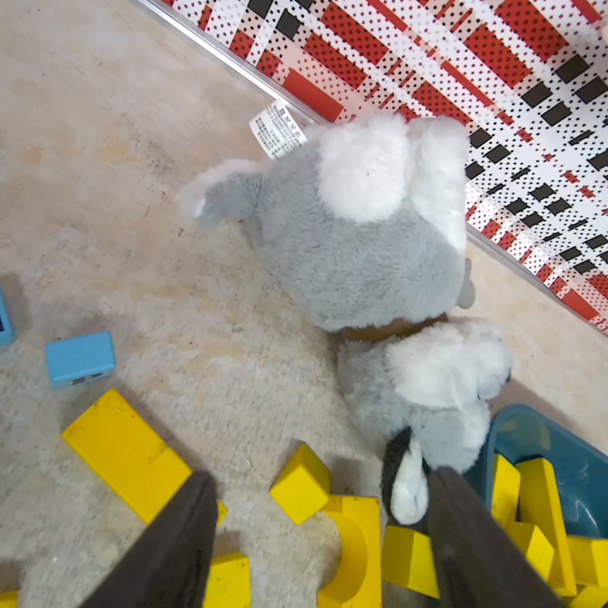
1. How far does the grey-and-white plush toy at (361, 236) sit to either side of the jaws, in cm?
2.5 right
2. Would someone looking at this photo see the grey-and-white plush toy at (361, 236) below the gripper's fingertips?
no
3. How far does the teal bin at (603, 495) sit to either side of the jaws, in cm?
26.9 right
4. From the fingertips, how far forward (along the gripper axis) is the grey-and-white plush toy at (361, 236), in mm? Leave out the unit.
157
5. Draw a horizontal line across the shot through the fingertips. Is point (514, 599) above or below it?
below
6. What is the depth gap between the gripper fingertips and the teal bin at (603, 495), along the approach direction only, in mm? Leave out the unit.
180
